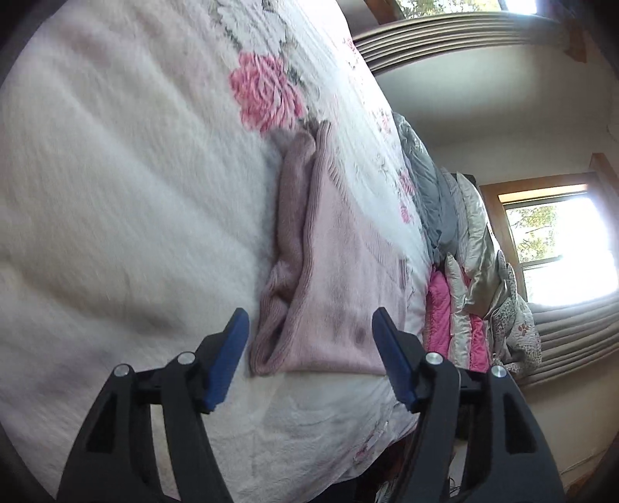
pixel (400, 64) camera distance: 118.7 centimeters
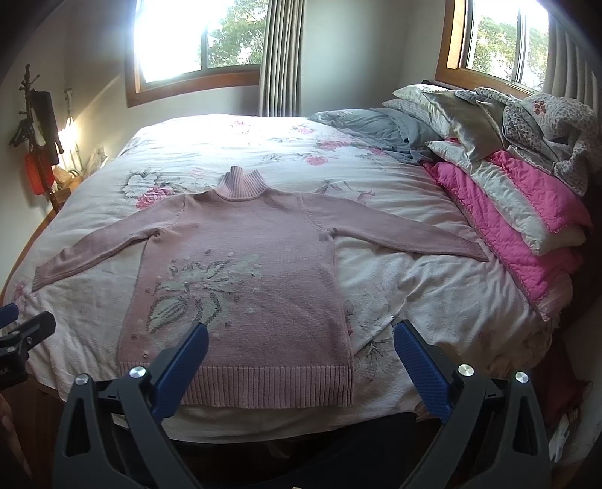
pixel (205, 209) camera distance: 59.2 centimeters
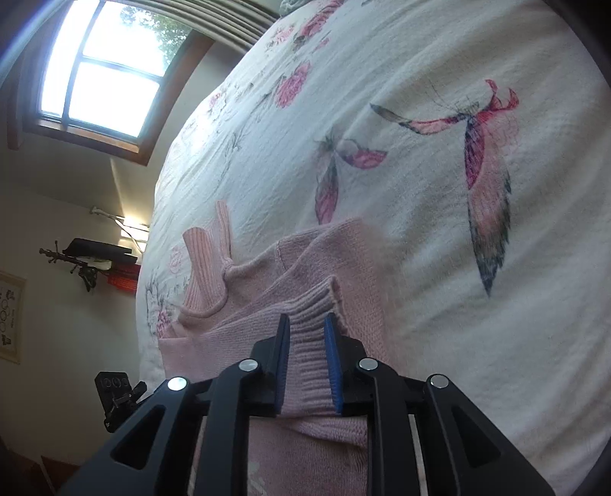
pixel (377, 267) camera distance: 14.3 centimeters
